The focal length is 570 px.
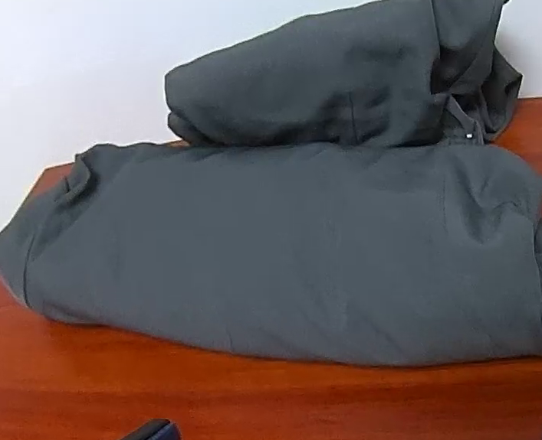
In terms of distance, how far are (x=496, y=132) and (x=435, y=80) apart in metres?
0.12

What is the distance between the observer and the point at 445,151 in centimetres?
43.6

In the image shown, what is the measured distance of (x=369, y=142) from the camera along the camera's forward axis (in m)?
0.50

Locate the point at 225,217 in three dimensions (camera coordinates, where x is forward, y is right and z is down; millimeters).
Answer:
(431, -34, -2)

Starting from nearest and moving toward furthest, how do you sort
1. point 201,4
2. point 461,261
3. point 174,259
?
point 461,261, point 174,259, point 201,4

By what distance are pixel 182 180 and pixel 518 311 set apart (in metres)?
0.29

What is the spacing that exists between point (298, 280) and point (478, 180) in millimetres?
150

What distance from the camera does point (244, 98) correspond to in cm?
48.9

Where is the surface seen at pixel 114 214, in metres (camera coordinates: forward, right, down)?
(0.474, -0.133, -0.007)

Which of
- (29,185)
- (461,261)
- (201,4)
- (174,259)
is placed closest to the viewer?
(461,261)

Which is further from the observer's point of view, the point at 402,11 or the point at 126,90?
the point at 126,90

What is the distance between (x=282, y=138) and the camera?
508mm

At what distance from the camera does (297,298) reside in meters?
0.38

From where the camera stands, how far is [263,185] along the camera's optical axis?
0.44 m

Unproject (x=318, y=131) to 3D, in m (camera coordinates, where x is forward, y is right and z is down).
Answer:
(0.499, 0.040, -0.078)

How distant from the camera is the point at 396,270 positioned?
0.35 meters

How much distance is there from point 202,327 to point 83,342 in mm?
142

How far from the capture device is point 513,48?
0.55 metres

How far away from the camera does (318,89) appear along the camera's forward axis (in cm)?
47.2

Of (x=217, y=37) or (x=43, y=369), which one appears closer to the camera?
(x=43, y=369)

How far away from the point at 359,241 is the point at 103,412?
238 millimetres

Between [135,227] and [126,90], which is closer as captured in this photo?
[135,227]

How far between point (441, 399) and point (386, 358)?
0.149 ft
